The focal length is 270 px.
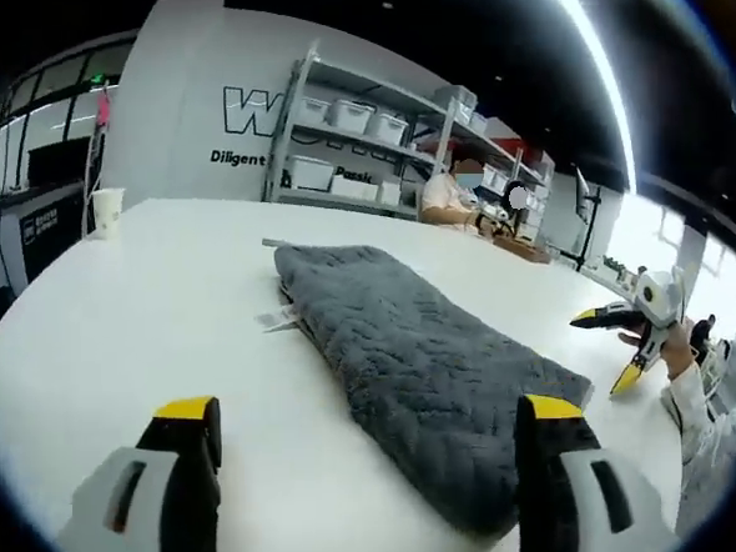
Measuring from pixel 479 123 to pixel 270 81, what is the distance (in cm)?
240.1

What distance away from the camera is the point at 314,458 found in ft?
0.380

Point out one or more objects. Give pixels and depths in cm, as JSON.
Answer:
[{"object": "towel", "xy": [429, 366], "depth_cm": 17.1}]

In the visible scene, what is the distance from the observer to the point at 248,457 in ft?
0.341

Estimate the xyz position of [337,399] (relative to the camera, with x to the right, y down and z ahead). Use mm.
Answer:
(-21, 83, 165)

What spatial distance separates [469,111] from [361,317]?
3.177 meters

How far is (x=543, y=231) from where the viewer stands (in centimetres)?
457.3

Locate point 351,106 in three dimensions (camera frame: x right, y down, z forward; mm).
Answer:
(-133, -1366, 1809)

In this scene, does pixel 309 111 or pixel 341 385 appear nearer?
pixel 341 385

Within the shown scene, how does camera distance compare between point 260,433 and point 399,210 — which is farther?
point 399,210

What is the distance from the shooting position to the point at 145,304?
190 millimetres

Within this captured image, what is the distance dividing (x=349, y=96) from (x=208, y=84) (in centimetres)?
143.5

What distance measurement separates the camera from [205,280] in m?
0.271

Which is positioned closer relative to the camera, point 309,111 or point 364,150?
point 309,111

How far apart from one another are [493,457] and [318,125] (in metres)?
2.130

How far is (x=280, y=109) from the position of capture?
81.37 inches

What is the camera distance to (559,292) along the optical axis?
654mm

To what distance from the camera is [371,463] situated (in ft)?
0.394
